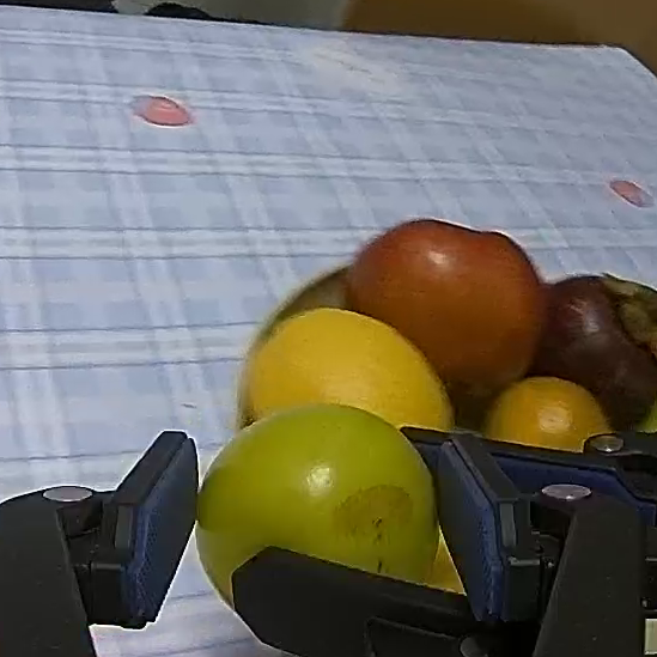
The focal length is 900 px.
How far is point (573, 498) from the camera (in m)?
0.106
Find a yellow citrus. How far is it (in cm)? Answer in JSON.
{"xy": [348, 369], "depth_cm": 24.0}
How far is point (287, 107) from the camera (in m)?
0.439
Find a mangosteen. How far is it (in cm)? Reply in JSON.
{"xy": [612, 339], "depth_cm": 29.2}
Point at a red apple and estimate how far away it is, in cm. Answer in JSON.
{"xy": [444, 303], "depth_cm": 27.5}
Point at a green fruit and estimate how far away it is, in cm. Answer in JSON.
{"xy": [312, 482], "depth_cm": 14.0}
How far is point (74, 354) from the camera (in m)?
0.282
